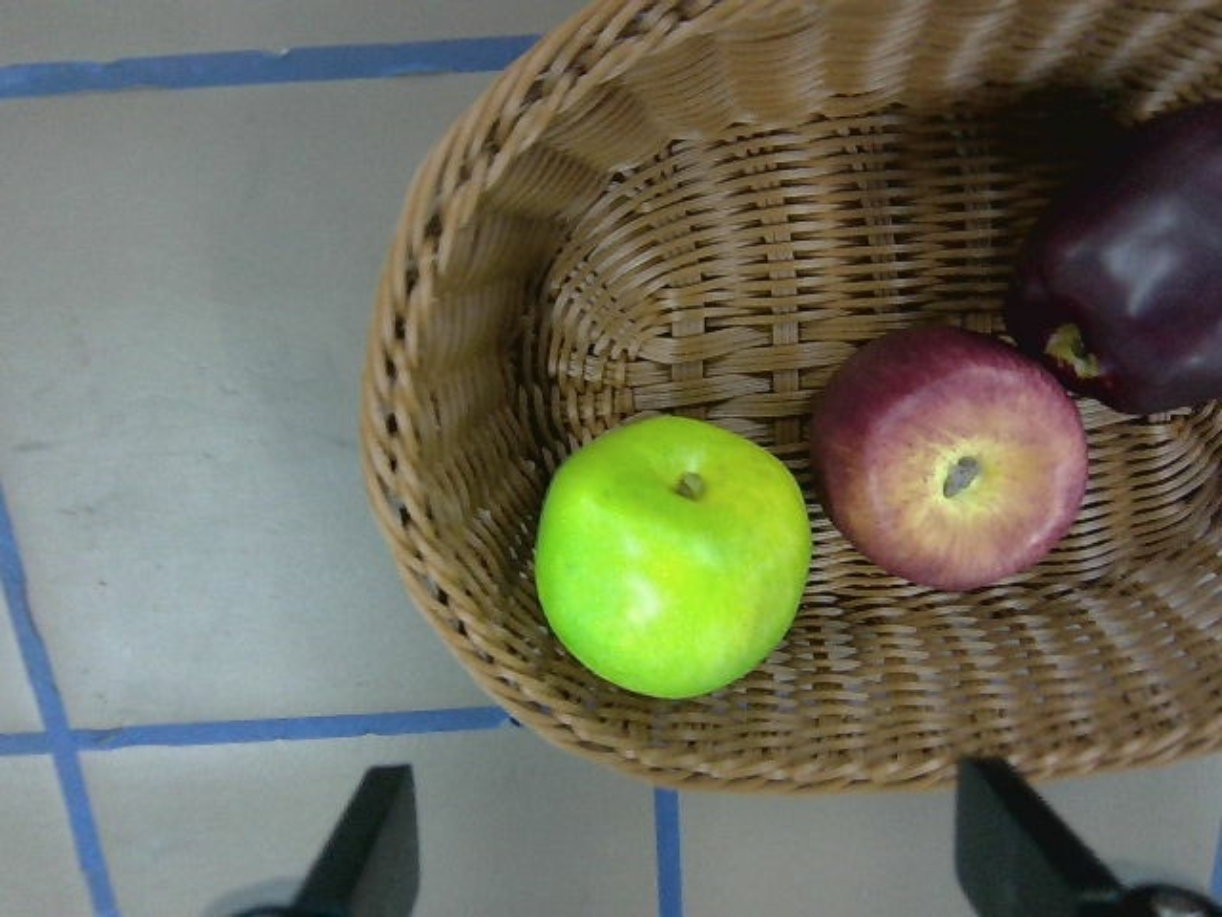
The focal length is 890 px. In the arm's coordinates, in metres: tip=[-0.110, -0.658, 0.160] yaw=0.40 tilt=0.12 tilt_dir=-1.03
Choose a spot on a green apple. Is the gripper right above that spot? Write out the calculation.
Green apple: pixel (673, 549)
Where the gripper would land: (652, 596)
Error right in the picture ≈ 0.006 m
Error up in the picture ≈ 0.013 m
Picture right, in the arm's axes = (cos(yaw), sin(yaw)) = (cos(0.40), sin(0.40)) = (0.921, 0.389)
Picture up, in the arm's axes = (-sin(yaw), cos(yaw)) = (-0.389, 0.921)
Move = error right × picture right + error up × picture up = 0.006 × (0.921, 0.389) + 0.013 × (-0.389, 0.921) = (0.000, 0.014) m
Target = tip + move = (-0.110, -0.658) + (0.000, 0.014) = (-0.110, -0.644) m
Length of the move = √(0.000² + 0.014²) = 0.014 m
Lined up (within 0.02 m)? 0.014 < 0.02, so yes
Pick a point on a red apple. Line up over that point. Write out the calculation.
Red apple: pixel (948, 444)
Where the gripper would land: (652, 596)
Error right in the picture ≈ 0.080 m
Error up in the picture ≈ 0.041 m
Picture right, in the arm's axes = (cos(yaw), sin(yaw)) = (cos(0.40), sin(0.40)) = (0.921, 0.389)
Picture up, in the arm's axes = (-sin(yaw), cos(yaw)) = (-0.389, 0.921)
Move = error right × picture right + error up × picture up = 0.080 × (0.921, 0.389) + 0.041 × (-0.389, 0.921) = (0.058, 0.069) m
Target = tip + move = (-0.110, -0.658) + (0.058, 0.069) = (-0.052, -0.589) m
Length of the move = √(0.058² + 0.069²) = 0.090 m
Lined up before the move (within 0.02 m)? 0.090 ≥ 0.02, so no
